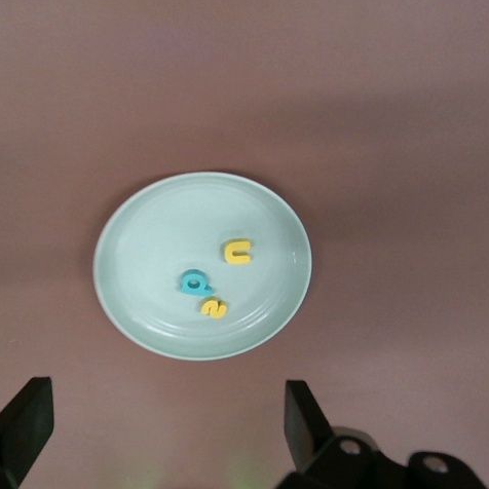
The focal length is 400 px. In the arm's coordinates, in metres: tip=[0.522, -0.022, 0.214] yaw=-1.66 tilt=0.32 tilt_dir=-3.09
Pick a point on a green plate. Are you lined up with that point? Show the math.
Green plate: at (145, 253)
Going straight down, the gripper lands at: (172, 211)
Error right in the image ≈ -0.027 m
Error up in the image ≈ -0.042 m
Image right, in the arm's axes = (cos(yaw), sin(yaw)) = (cos(-1.66), sin(-1.66)) = (-0.089, -0.996)
Image up, in the arm's axes = (-sin(yaw), cos(yaw)) = (0.996, -0.089)
Move = error right × image right + error up × image up = -0.027 × (-0.089, -0.996) + (-0.042) × (0.996, -0.089) = (-0.039, 0.031) m
Goal = tip + move = (0.522, -0.022) + (-0.039, 0.031) = (0.483, 0.009) m
Length of the move = √((-0.039)² + 0.031²) = 0.050 m
Lined up (within 0.02 m)? 0.050 ≥ 0.02, so no
